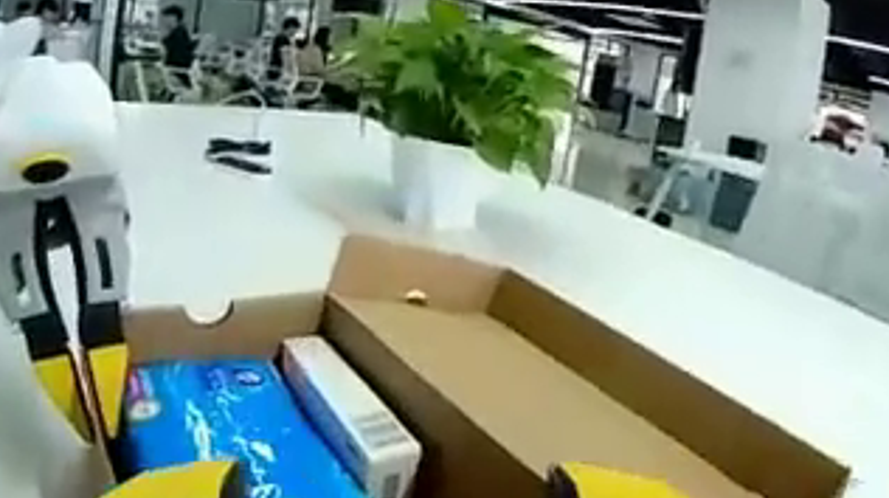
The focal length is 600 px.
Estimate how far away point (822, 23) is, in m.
4.303
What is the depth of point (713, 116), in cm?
486.8
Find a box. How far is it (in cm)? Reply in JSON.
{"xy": [339, 400], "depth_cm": 29.3}
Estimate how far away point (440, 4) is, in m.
0.785
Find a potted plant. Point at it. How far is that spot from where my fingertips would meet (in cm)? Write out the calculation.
Where the fingertips would meet: at (426, 443), depth ≈ 12.8 cm
Potted plant: at (471, 94), depth ≈ 78.3 cm
Ahead = object depth - fingertip depth = 78.3 - 12.8 = 65.5 cm
Right of the fingertips ≈ 11.5 cm
Down from the fingertips ≈ -20.0 cm
Straight-line distance = √(ahead² + right² + down²) = √(65.5² + 11.5² + (-20.0)²) = 69.4 cm
